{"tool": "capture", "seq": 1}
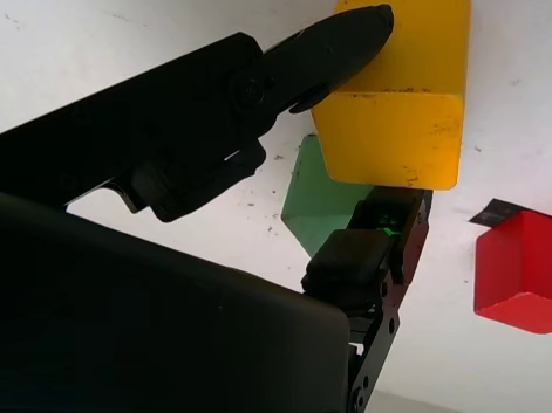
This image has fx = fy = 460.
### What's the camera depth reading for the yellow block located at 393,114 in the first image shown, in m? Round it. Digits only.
0.14

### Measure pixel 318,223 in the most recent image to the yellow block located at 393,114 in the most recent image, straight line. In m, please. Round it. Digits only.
0.08

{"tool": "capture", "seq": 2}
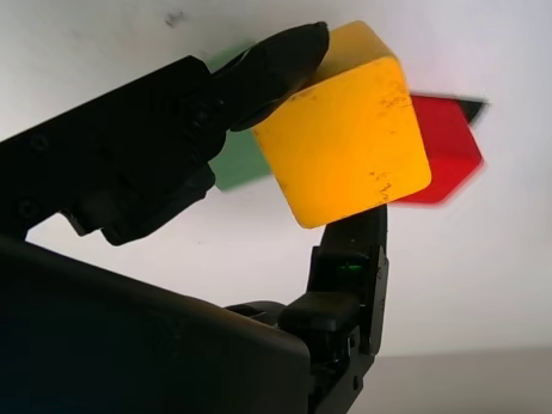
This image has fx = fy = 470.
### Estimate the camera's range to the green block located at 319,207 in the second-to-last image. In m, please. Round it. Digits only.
0.20

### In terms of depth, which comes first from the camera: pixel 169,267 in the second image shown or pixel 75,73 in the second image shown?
pixel 75,73 in the second image shown

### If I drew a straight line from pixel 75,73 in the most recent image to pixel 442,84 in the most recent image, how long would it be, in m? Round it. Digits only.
0.21

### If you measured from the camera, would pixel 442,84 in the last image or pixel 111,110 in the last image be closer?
pixel 111,110 in the last image

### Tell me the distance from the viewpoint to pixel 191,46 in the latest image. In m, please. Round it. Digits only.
0.24

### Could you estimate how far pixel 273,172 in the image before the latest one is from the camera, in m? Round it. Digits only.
0.28

